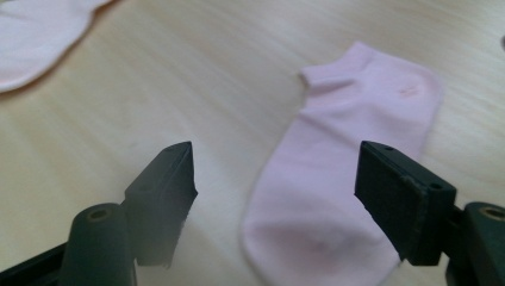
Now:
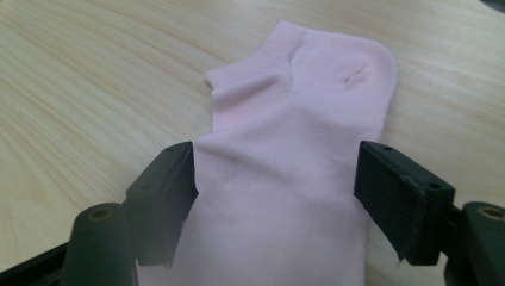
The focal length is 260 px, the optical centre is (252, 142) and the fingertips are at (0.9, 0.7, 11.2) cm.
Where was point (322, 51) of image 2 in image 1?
[386, 68]
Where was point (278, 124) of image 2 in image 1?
[353, 112]
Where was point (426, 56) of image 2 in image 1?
[463, 85]
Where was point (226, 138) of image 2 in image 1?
[318, 114]
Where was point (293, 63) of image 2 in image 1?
[365, 73]
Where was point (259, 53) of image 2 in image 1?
[340, 61]
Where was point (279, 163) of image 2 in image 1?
[354, 137]
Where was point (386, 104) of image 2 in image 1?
[432, 112]
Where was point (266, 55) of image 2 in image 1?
[345, 64]
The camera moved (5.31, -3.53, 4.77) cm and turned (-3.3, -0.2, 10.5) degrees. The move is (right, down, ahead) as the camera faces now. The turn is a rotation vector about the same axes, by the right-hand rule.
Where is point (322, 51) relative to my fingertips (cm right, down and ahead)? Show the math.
Same point in image 1: (386, 68)
Lens distortion: small
Without the rotation = (386, 68) rotated by (3.3, 0.2, -10.5) degrees = (372, 27)
Disparity in x = 372 - 322 = 50 px
Pixels from centre = 372 - 252 = 120 px
Depth = (focal length × move right - pixels from centre × move ahead) / disparity = (260 × 5.31 - 120 × 4.77) / 50 = (1380.6 - 572.4) / 50 = 808.2 / 50 = 16.2 cm
Right of the camera = (x - centre x) × depth / focal length = (322 - 252) × 16.2 / 260 = 4.4 cm
Down from the camera = (y - centre y) × depth / focal length = (51 - 142) × 16.2 / 260 = -5.7 cm
Offset = (right, down, depth) - fingertips = (4.4, -5.7, 16.2) - (0.9, 0.7, 11.2) = (3.5, -6.4, 5.0) cm
If I closed now, would that point be between the fingertips? no
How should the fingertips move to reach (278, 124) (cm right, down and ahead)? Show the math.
Same point in image 1: (353, 112)
Lens distortion: small
Without the rotation = (353, 112) rotated by (3.3, 0.2, -10.5) degrees = (346, 78)
Disparity in x = 346 - 278 = 68 px
Pixels from centre = 346 - 252 = 94 px
Depth = (focal length × move right - pixels from centre × move ahead) / disparity = (260 × 5.31 - 94 × 4.77) / 68 = (1380.6 - 448.38) / 68 = 932.22 / 68 = 13.7 cm
Right of the camera = (x - centre x) × depth / focal length = (278 - 252) × 13.7 / 260 = 1.4 cm
Down from the camera = (y - centre y) × depth / focal length = (124 - 142) × 13.7 / 260 = -0.9 cm
Offset = (right, down, depth) - fingertips = (1.4, -0.9, 13.7) - (0.9, 0.7, 11.2) = (0.5, -1.6, 2.5) cm
If I closed now, would that point be between the fingertips? no
